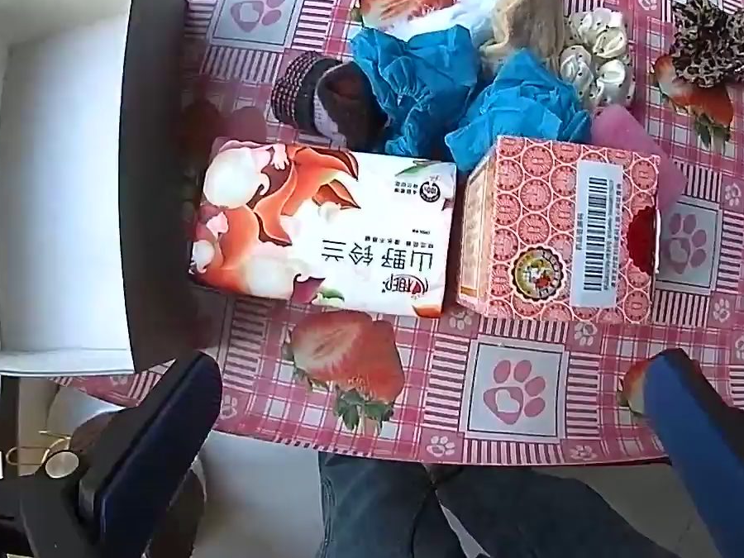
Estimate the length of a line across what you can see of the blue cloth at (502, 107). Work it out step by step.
Real size ≈ 7.1 cm
Opposite edges: (461, 119), (574, 89)
Apparent size = √((574 - 461)² + (119 - 89)²) = 117 px
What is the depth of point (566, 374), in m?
0.34
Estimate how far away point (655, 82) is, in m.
0.38
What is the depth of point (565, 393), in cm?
33.8
